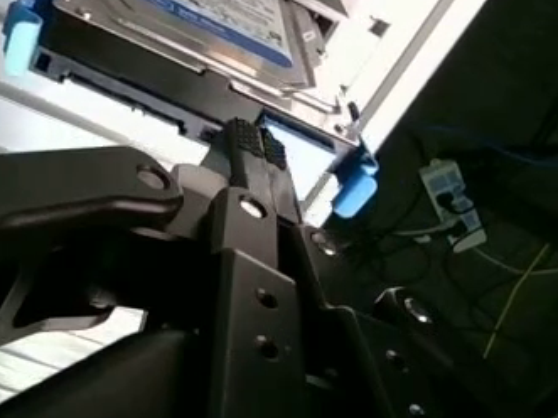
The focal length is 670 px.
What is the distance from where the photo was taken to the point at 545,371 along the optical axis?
5.817ft

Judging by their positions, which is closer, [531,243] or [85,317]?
[85,317]

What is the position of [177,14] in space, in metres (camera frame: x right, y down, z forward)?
(-0.033, -0.063, 0.214)

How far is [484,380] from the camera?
11.3cm

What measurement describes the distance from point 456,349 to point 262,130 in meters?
0.075

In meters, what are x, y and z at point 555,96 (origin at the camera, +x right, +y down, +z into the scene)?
(0.524, -0.214, 1.329)

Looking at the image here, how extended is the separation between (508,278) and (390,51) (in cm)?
132.7

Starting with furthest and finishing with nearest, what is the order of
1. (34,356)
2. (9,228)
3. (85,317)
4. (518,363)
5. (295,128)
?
(518,363) → (34,356) → (295,128) → (85,317) → (9,228)

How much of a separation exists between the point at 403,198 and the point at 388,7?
3.655 feet

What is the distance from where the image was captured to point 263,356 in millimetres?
87

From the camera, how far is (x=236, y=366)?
0.078 m

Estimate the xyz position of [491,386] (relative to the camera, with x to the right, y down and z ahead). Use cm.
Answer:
(3.4, 2.9, 11.2)

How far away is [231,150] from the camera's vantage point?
0.152 m

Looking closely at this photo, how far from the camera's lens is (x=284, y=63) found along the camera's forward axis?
0.752 ft

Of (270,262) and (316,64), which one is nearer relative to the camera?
(270,262)

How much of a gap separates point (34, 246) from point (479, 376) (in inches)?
2.91

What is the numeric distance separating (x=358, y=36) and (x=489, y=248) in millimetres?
1256

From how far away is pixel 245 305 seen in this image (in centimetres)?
9.1

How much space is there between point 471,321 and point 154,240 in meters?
1.634

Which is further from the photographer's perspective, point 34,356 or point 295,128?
point 34,356

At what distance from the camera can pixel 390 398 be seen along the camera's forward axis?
88 mm

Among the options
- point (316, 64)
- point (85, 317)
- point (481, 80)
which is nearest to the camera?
point (85, 317)

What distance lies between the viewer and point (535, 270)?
156.1 centimetres
